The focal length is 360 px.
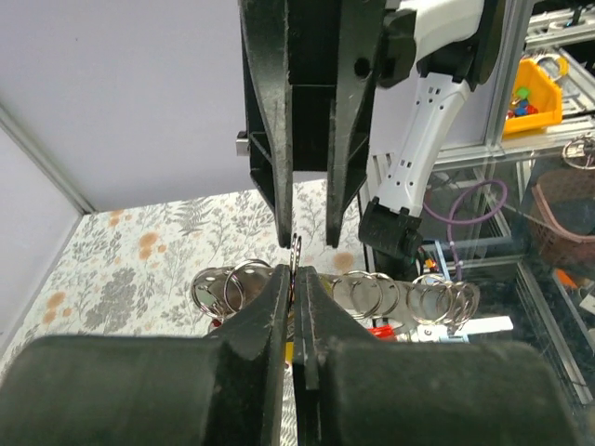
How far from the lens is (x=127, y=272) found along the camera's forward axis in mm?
766

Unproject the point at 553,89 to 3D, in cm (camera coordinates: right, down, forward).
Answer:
(53.9, -29.3, 75.8)

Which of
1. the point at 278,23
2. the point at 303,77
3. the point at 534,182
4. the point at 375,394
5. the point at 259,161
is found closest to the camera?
the point at 375,394

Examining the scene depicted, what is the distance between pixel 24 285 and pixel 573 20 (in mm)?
1605

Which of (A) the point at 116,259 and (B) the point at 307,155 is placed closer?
(B) the point at 307,155

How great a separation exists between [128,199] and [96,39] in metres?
0.412

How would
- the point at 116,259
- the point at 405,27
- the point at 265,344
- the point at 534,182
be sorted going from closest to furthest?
the point at 265,344 < the point at 405,27 < the point at 534,182 < the point at 116,259

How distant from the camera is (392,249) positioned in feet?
1.704

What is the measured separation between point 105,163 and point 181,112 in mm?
260

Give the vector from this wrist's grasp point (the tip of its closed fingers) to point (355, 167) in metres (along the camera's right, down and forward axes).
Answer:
(0.035, -0.052, 0.054)

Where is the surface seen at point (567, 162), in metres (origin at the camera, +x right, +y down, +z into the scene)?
(0.536, -0.131, 0.714)

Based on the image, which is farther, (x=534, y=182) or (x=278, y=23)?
(x=534, y=182)

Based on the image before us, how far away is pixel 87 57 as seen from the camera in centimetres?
69.1

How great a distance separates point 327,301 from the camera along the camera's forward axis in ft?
0.332

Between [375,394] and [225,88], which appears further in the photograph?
[225,88]

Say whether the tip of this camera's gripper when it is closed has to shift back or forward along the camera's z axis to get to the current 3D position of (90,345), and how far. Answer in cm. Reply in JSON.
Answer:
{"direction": "back", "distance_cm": 11.6}

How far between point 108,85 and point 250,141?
0.685 meters

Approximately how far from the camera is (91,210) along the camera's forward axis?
0.977 m

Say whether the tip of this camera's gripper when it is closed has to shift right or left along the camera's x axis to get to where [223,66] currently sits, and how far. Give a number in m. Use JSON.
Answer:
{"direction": "left", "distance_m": 0.144}

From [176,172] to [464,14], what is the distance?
70.2 centimetres

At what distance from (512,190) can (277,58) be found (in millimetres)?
687

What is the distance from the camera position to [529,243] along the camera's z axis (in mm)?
610

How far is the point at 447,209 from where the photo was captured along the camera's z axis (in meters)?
0.709

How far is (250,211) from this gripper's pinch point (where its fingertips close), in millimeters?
674

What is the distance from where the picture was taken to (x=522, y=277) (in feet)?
1.872

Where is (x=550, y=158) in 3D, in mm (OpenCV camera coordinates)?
(516, -143, 734)

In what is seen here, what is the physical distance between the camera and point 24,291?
78.7cm
